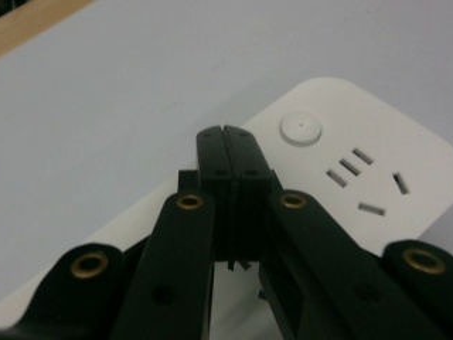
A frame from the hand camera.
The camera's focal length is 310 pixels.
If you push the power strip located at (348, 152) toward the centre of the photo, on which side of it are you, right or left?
right

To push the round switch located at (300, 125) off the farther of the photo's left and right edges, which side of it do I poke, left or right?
right

